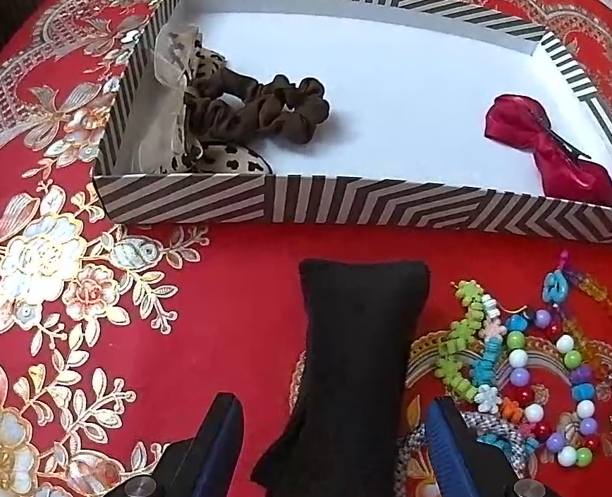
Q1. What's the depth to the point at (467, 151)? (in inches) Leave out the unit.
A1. 10.0

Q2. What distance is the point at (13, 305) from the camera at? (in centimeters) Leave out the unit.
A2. 17.8

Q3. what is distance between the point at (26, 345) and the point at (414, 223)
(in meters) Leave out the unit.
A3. 0.197

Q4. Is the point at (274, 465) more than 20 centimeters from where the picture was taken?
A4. No

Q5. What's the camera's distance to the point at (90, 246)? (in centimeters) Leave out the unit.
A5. 19.9

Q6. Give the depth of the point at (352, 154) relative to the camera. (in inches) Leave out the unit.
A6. 9.5

